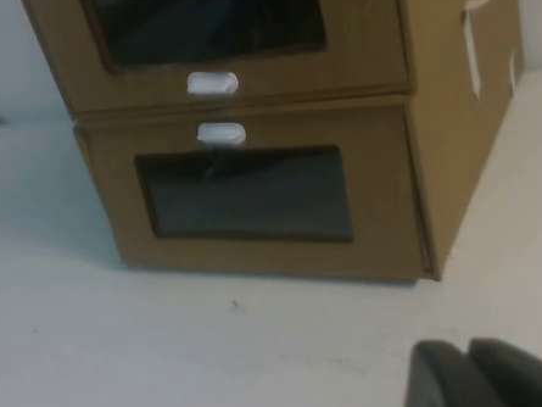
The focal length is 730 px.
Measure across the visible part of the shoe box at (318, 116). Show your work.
Actual size ≈ 36.5 cm
Opposite edges: (72, 116), (503, 116)
Size in pixels = 503 - 72 = 431 px
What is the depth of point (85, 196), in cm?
80.0
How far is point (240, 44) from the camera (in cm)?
46.3
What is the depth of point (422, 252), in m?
0.486
